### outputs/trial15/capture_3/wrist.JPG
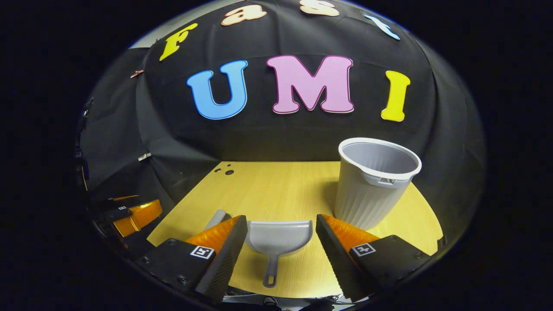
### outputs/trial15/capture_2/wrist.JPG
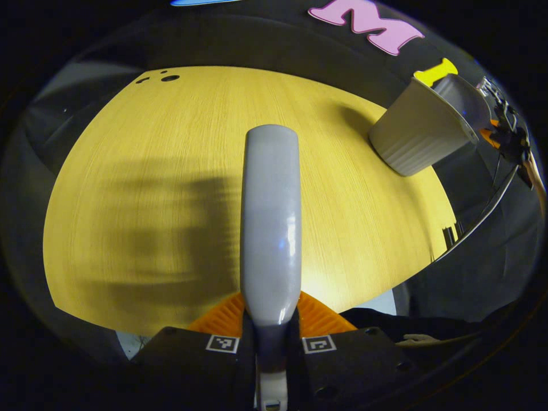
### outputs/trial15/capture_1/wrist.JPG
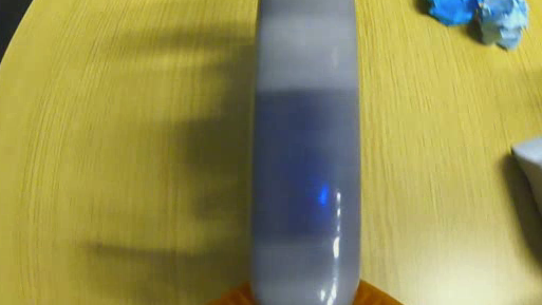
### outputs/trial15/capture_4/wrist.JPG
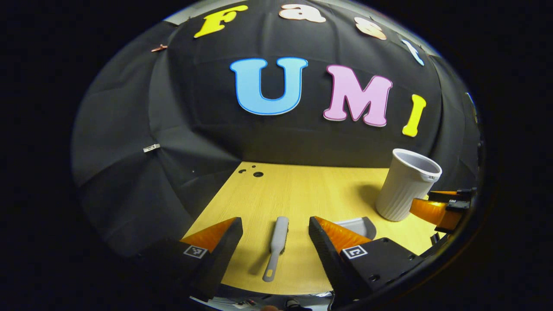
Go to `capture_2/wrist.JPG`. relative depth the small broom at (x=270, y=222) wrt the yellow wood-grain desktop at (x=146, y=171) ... -10 centimeters.
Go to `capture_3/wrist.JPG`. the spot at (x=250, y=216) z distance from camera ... 46 centimeters.
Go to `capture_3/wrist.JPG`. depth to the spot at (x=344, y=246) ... 8 centimeters.
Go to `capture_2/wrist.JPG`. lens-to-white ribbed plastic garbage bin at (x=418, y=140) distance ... 25 centimeters.
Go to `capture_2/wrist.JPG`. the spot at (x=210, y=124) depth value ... 25 centimeters.
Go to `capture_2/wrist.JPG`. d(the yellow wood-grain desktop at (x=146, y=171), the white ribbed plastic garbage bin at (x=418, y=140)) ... 45 centimeters.
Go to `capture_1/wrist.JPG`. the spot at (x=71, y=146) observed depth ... 20 centimeters.
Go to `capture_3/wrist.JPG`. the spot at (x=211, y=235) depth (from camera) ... 10 centimeters.
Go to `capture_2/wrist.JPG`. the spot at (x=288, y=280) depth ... 9 centimeters.
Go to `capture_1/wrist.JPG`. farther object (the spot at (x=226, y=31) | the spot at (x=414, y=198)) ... The spot at (x=226, y=31).
